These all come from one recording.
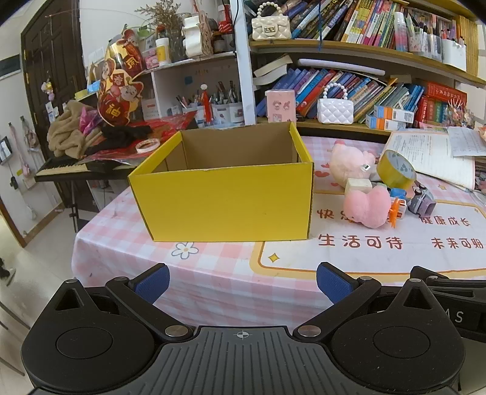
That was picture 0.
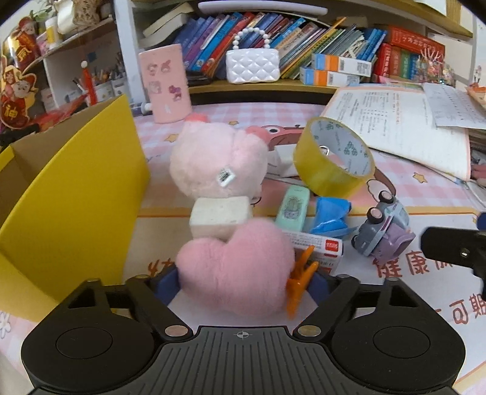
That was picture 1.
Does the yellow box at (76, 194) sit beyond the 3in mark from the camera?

yes

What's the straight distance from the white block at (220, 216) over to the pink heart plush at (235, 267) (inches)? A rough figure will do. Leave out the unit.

2

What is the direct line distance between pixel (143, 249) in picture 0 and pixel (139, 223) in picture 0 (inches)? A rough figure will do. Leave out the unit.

3

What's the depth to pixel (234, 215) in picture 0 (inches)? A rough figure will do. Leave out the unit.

12

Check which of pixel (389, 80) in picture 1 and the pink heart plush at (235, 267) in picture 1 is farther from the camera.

pixel (389, 80) in picture 1

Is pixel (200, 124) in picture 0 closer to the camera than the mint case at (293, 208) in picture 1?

no

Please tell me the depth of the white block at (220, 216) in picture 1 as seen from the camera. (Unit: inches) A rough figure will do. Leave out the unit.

6

